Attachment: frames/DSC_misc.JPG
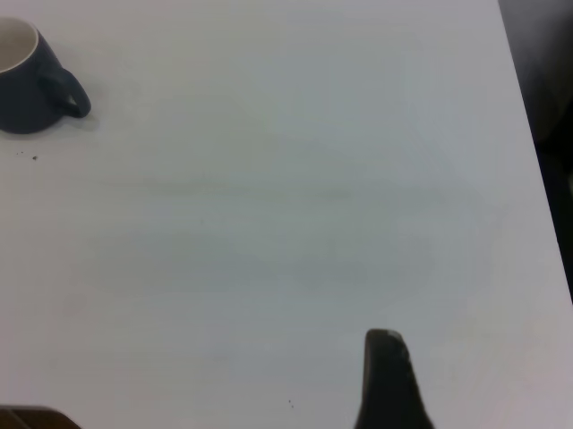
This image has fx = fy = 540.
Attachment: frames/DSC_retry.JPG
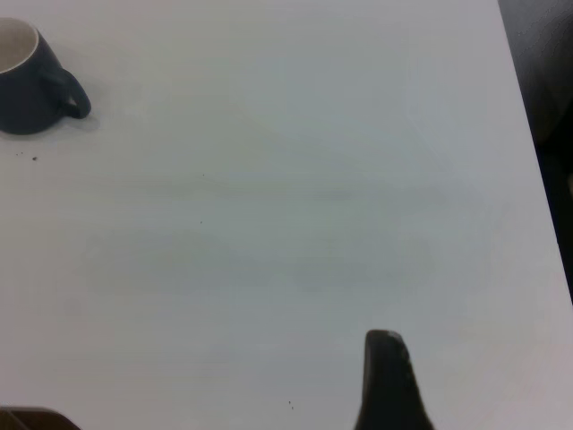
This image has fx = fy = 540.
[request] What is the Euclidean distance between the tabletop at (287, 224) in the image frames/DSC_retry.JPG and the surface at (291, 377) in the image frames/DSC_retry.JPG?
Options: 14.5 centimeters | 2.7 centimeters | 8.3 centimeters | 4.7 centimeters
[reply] 14.5 centimeters
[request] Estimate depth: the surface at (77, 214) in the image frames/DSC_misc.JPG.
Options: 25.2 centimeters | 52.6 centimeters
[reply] 52.6 centimeters
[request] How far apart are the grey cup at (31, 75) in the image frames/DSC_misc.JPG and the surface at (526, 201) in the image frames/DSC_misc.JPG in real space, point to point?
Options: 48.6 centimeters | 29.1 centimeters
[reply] 48.6 centimeters
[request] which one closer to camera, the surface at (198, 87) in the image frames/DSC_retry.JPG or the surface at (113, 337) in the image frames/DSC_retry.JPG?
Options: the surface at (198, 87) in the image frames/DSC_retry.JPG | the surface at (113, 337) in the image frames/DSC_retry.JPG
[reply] the surface at (113, 337) in the image frames/DSC_retry.JPG
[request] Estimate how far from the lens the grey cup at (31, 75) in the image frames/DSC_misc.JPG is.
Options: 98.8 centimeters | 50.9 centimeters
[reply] 50.9 centimeters
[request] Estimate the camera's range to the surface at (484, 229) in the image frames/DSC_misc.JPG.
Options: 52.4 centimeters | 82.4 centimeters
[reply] 52.4 centimeters
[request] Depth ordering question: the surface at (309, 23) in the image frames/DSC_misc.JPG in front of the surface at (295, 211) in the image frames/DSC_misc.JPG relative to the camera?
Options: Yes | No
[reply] No
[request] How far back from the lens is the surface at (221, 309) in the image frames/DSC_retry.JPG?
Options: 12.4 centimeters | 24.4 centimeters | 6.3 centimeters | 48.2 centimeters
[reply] 48.2 centimeters
